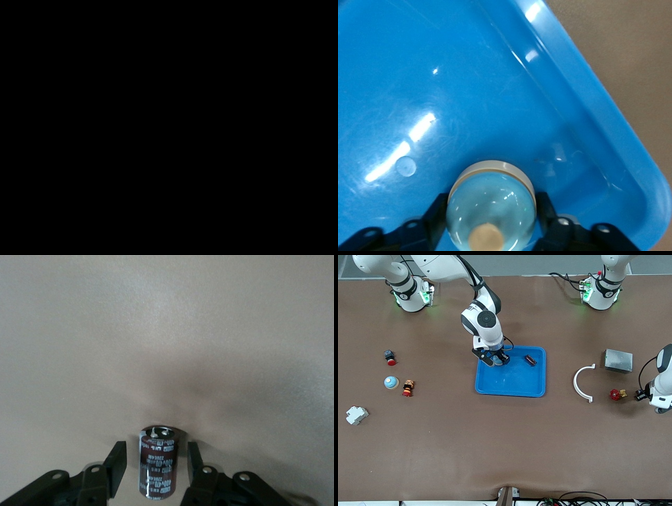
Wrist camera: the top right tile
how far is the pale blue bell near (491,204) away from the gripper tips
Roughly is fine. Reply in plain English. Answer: 2 inches, roughly.
